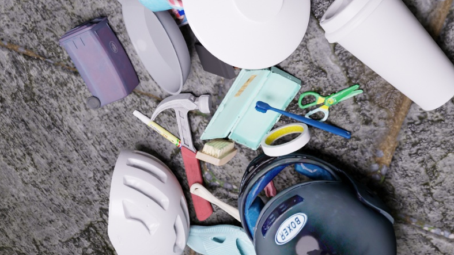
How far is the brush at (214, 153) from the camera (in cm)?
105.5
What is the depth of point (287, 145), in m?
0.984
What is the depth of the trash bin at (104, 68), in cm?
106.5
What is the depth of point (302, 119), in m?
0.967
